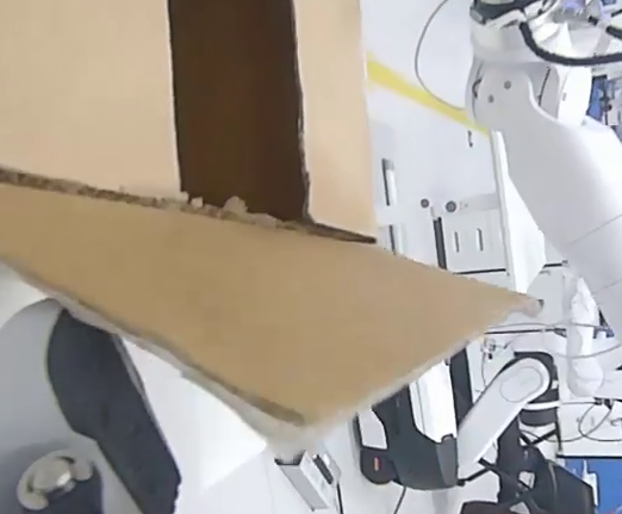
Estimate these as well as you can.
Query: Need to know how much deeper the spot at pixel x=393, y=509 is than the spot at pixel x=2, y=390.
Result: 2340mm
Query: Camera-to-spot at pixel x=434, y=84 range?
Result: 3503mm
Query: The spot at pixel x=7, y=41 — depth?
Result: 165mm
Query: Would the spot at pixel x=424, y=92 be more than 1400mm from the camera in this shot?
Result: yep
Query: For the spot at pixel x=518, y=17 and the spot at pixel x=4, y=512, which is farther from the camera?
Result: the spot at pixel x=518, y=17
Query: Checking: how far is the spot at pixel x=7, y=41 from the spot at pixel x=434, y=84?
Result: 3583mm
